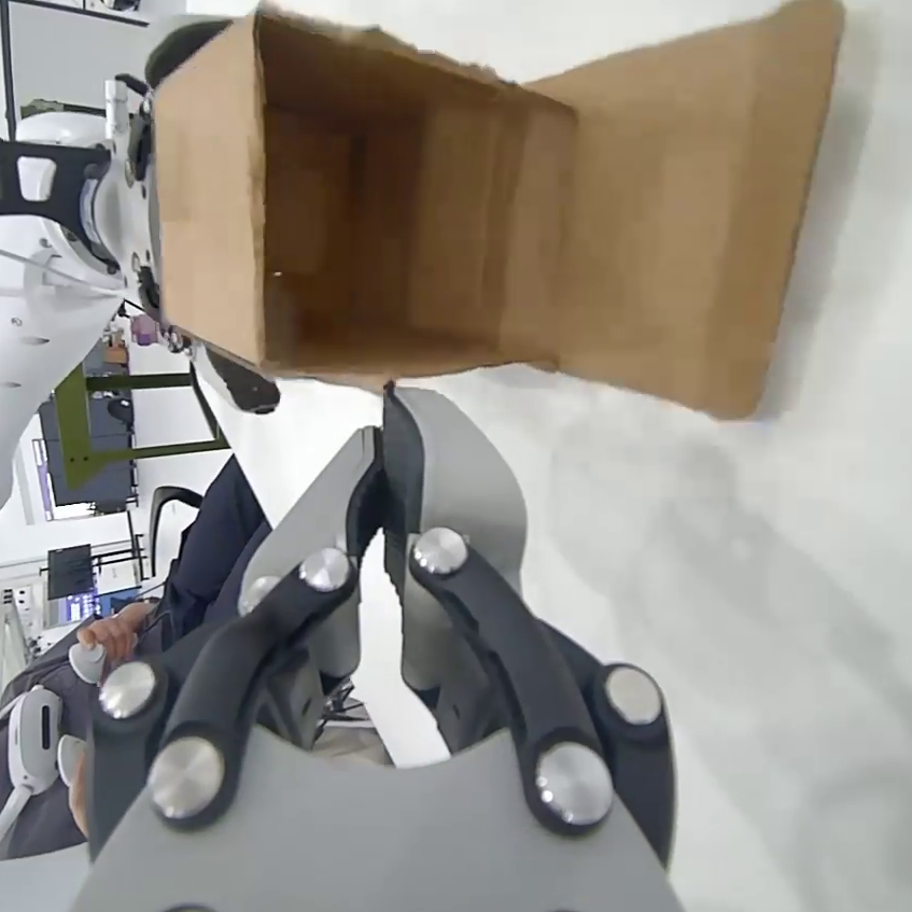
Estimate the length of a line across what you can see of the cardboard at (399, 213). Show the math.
Actual size ~ 15.2 cm
Endpoints: (161, 220), (804, 203)
Size in pixels = sqrt((804 - 161)**2 + (220 - 203)**2) = 643 px
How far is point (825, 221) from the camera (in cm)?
8.8
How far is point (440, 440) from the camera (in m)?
0.099
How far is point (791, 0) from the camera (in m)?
0.084
